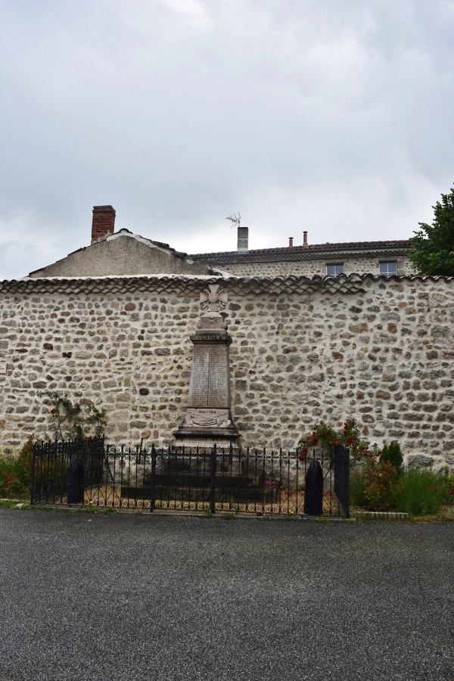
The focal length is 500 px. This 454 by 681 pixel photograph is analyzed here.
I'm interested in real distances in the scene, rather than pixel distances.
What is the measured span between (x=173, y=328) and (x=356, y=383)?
3891mm

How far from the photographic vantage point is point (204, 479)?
25.4ft

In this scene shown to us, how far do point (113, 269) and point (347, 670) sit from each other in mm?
11095

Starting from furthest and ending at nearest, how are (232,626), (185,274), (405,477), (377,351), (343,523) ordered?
(185,274) > (377,351) > (405,477) > (343,523) > (232,626)

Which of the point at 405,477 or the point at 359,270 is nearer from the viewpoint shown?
the point at 405,477

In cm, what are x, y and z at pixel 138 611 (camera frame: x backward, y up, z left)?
(-366, -199, 65)

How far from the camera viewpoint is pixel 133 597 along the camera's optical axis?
3.94 meters

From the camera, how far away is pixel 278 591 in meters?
4.12

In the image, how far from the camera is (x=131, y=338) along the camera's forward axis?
420 inches

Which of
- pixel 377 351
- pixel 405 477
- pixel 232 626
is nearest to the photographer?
pixel 232 626

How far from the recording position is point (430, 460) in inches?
362

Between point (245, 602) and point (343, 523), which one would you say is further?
point (343, 523)

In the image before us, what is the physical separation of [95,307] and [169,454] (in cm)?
480

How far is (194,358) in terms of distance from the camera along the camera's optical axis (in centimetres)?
921

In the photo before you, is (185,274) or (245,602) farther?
(185,274)

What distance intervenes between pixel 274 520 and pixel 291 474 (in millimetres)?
2863

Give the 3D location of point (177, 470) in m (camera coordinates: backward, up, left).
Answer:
(-8.04, -2.09, 0.80)

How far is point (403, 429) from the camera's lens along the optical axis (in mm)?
9375

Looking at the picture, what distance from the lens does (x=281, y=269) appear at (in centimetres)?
2195

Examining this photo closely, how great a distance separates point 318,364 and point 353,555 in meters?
5.07

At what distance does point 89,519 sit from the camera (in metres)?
6.68

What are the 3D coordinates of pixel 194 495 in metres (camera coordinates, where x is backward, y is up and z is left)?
(-7.68, -2.40, 0.51)

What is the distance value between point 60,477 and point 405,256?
1749 cm
